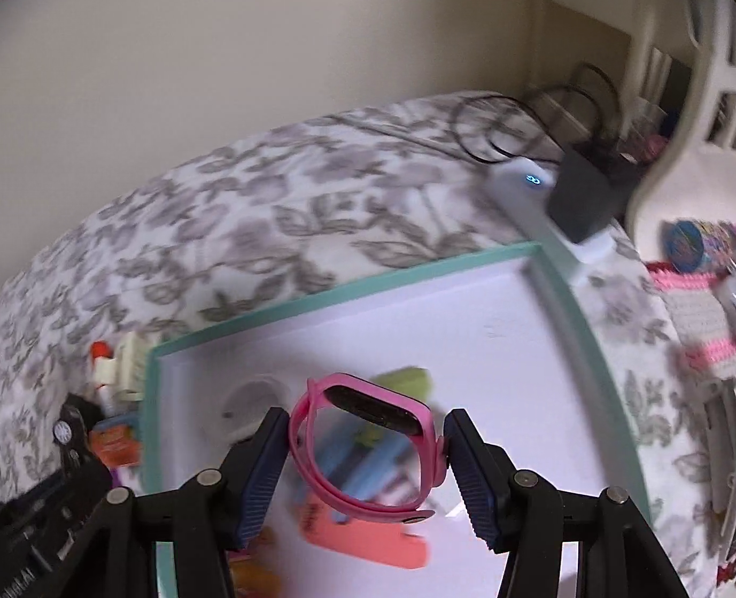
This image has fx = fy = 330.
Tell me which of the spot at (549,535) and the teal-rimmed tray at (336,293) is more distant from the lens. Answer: The teal-rimmed tray at (336,293) is further.
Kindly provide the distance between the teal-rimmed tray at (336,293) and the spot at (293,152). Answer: It comes to 22.7 cm.
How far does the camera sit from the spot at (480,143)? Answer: It's roughly 31.3 cm from the lens.
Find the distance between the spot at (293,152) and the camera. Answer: It's 34.6 cm away.
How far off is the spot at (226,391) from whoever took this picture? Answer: Estimated at 20.7 cm.
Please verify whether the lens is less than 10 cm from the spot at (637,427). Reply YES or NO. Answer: NO.
